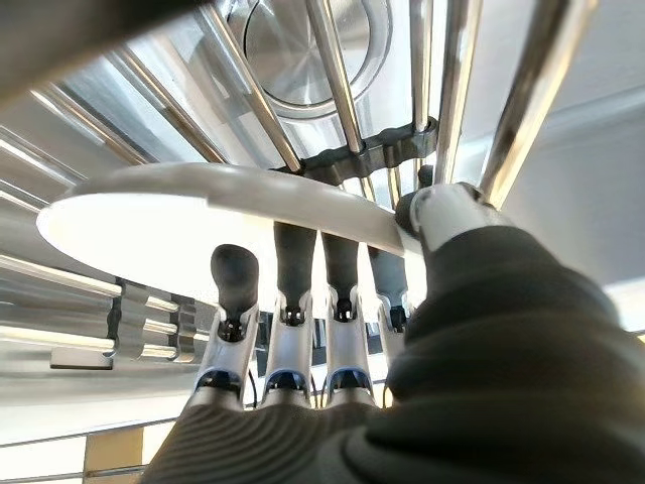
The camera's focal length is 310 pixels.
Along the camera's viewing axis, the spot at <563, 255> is 29.7 cm out.
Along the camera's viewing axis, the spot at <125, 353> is 18.3 cm out.
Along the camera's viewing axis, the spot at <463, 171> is 34.2 cm out.
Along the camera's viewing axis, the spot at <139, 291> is 20.0 cm out.
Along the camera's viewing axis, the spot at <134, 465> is 51.5 cm out.
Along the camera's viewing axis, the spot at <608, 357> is 4.1 cm out.
